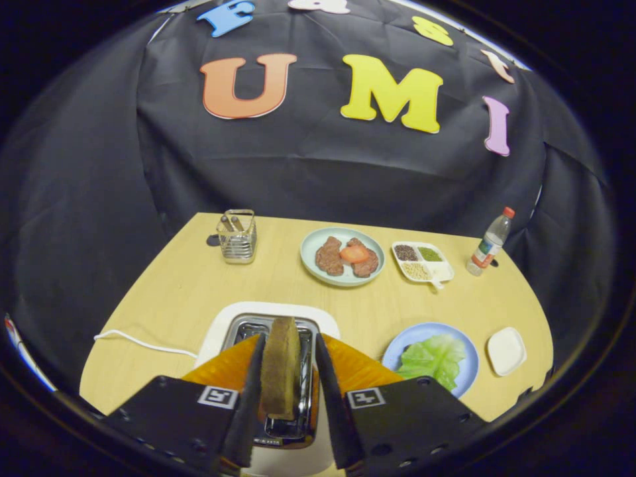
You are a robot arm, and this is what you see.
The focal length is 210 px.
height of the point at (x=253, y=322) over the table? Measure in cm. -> 15.3 cm
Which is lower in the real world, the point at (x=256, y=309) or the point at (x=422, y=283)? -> the point at (x=422, y=283)
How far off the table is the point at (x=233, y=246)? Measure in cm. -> 5.3 cm
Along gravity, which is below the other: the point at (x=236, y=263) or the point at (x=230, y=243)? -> the point at (x=236, y=263)
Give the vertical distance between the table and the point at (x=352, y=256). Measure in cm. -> 2.6 cm
